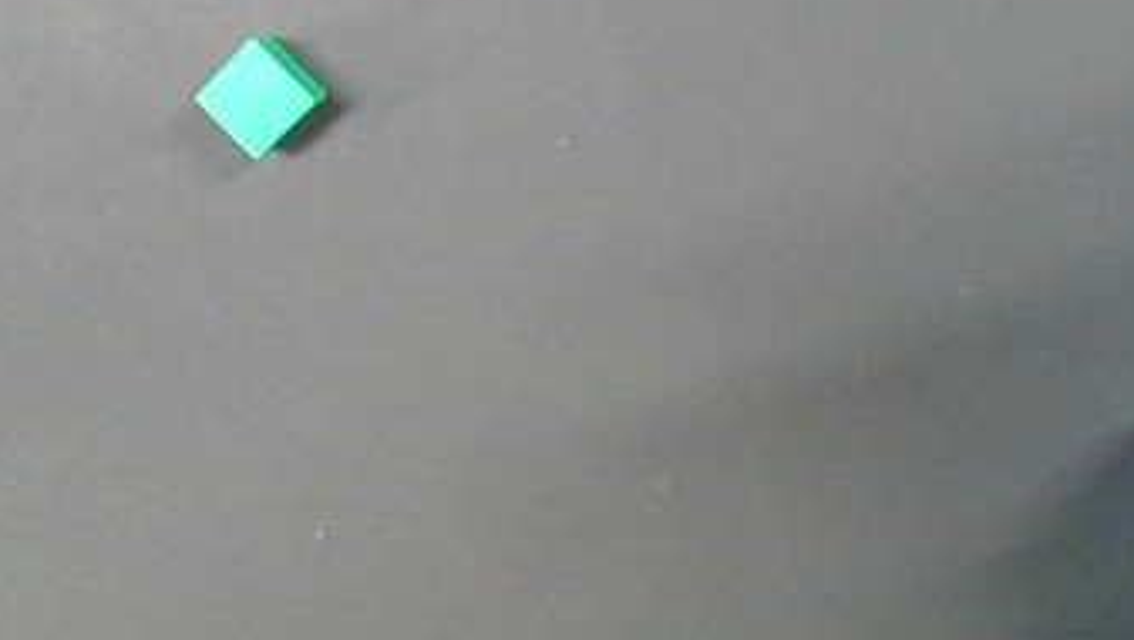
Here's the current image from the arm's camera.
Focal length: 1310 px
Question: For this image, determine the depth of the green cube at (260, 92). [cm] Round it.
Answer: 55

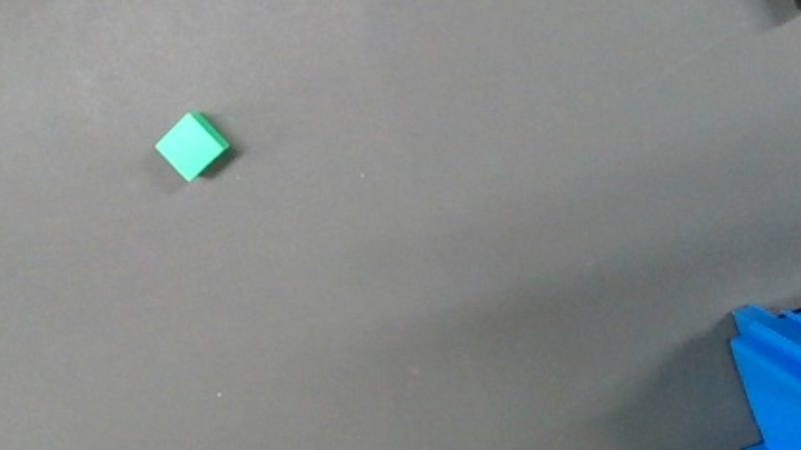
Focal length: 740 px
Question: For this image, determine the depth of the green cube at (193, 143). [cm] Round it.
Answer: 55

